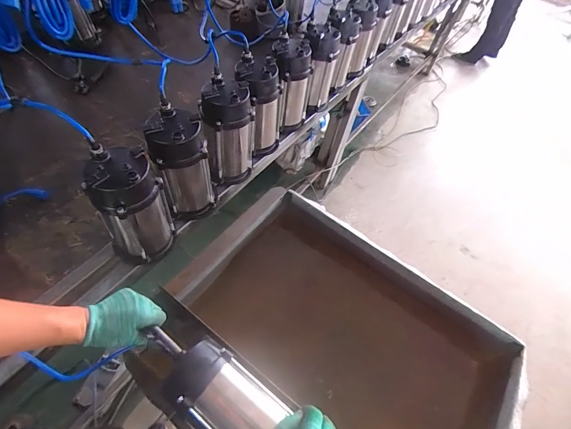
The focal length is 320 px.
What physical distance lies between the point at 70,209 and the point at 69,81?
500 millimetres

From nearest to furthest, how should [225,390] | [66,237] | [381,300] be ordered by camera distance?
[225,390], [66,237], [381,300]

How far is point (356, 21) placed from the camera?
101.5cm

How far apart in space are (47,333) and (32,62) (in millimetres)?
906

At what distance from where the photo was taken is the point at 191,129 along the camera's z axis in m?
0.664

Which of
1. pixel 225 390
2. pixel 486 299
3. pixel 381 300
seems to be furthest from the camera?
pixel 486 299

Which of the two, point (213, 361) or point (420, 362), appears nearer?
point (213, 361)

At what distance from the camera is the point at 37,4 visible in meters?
0.558

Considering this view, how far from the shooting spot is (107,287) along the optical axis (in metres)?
0.700

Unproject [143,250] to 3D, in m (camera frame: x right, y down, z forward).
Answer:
(-0.308, 0.078, 0.695)

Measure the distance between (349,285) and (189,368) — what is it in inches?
22.00

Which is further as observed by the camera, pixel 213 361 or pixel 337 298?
pixel 337 298

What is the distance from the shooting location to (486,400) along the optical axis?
73.9 cm

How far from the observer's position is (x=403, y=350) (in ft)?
2.820

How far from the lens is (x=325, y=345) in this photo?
0.853 metres

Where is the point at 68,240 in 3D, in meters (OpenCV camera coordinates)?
(-0.495, 0.059, 0.733)

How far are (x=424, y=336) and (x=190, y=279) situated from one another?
64.9cm

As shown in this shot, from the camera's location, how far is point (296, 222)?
957 mm

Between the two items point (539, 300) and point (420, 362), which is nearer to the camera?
point (420, 362)

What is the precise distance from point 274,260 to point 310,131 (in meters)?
0.989

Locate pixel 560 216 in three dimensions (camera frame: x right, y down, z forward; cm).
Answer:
(177.2, 1.1, 207.4)

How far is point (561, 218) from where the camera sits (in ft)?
6.761

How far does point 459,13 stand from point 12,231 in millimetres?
2830
